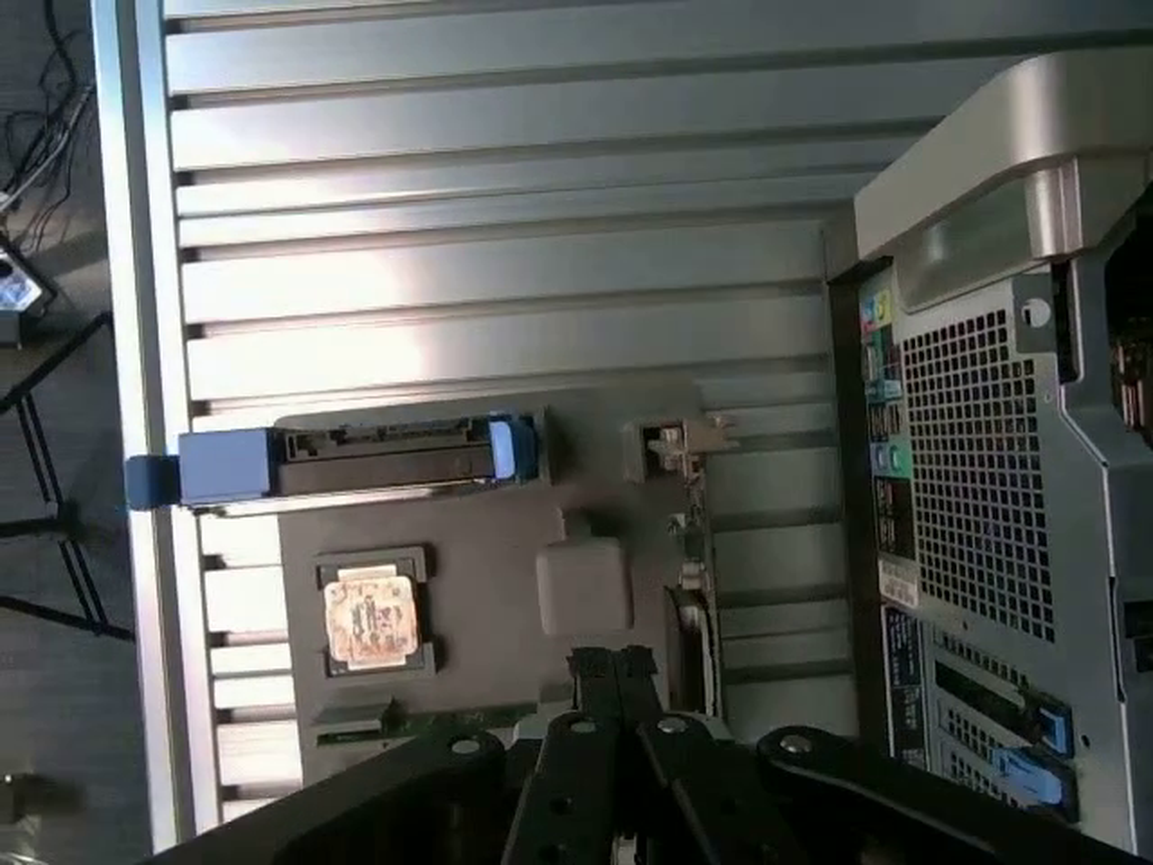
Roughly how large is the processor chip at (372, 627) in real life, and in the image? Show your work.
Real size ≈ 5.0 cm
Endpoints: (366, 566), (376, 668)
Size in pixels = √((376 − 366)² + (668 − 566)²) = 102 px
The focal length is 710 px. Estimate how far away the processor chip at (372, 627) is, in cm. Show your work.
Distance from the camera = focal length × real size ÷ size in pixels = 710 × 5.0 ÷ 102 = 34.8 cm
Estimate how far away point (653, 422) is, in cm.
32.3
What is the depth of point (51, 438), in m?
1.189
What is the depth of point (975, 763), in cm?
30.9
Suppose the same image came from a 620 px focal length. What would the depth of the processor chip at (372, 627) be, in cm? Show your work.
Distance from the camera = focal length × real size ÷ size in pixels = 620 × 5.0 ÷ 102 = 30.4 cm
